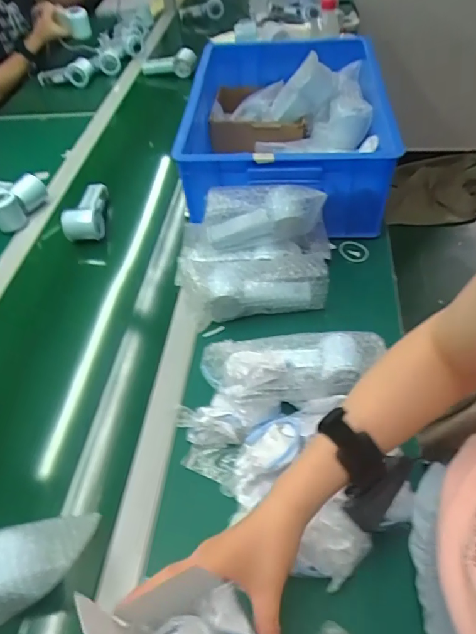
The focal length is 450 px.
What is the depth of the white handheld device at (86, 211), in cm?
83.1
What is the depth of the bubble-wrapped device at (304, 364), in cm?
56.3
